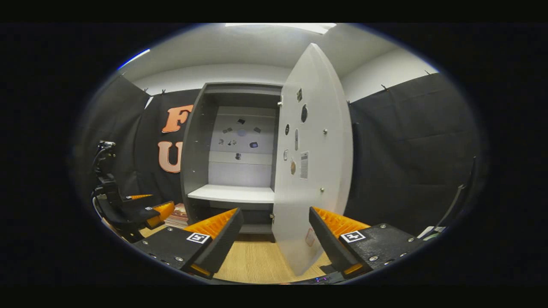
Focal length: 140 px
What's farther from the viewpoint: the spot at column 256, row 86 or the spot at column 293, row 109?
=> The spot at column 256, row 86.
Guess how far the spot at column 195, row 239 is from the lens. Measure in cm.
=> 6 centimeters.
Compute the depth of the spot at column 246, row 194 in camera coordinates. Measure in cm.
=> 62 centimeters.
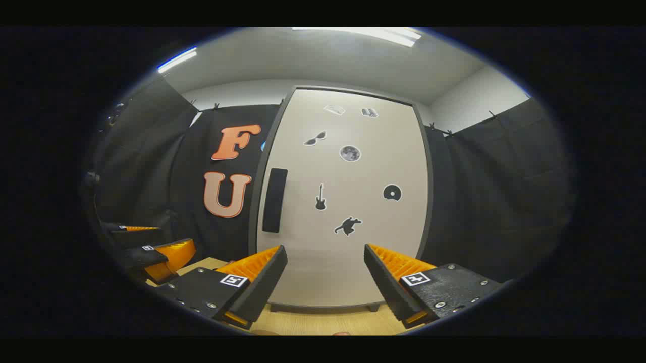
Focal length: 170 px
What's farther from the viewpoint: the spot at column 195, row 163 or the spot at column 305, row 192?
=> The spot at column 195, row 163.
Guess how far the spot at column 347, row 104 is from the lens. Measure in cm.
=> 39 centimeters.
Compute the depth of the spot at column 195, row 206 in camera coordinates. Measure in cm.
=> 77 centimeters.
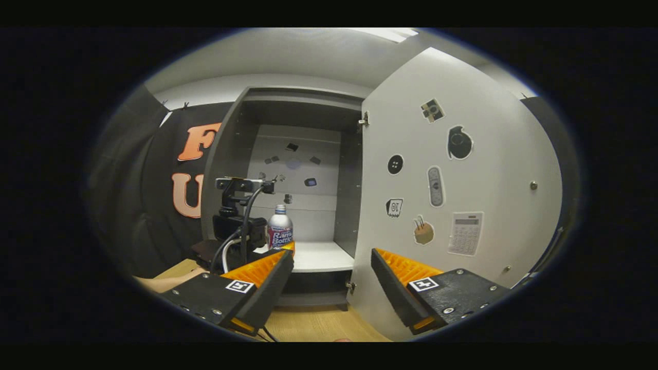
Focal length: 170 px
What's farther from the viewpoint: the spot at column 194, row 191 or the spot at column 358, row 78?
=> The spot at column 358, row 78.
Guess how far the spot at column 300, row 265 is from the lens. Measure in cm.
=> 42 centimeters.
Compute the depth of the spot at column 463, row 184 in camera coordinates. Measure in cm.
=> 14 centimeters.
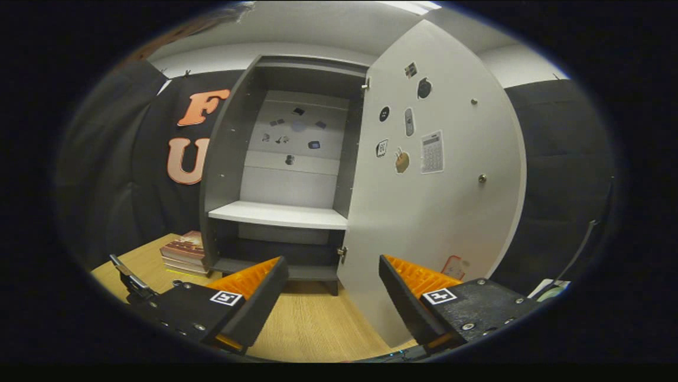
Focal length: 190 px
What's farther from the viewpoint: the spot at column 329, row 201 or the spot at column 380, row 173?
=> The spot at column 329, row 201.
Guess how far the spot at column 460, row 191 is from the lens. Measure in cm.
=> 16 centimeters.
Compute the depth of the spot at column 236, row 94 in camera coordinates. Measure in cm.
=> 40 centimeters.
